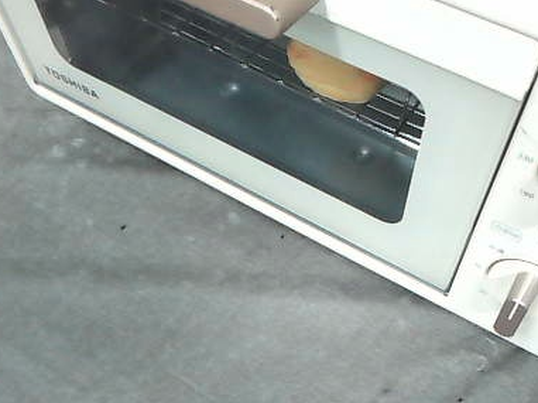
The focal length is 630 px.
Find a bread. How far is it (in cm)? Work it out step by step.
Location: (348, 79)
Opposite edges: (288, 58), (372, 96)
Apparent size = √((372 - 288)² + (96 - 58)²) = 92 px
Actual size ≈ 4.2 cm
Distance = focal length × actual size / apparent size = 630 × 4.2 / 92 = 28.8 cm
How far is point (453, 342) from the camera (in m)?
0.364
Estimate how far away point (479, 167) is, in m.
0.253
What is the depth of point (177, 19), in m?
0.443
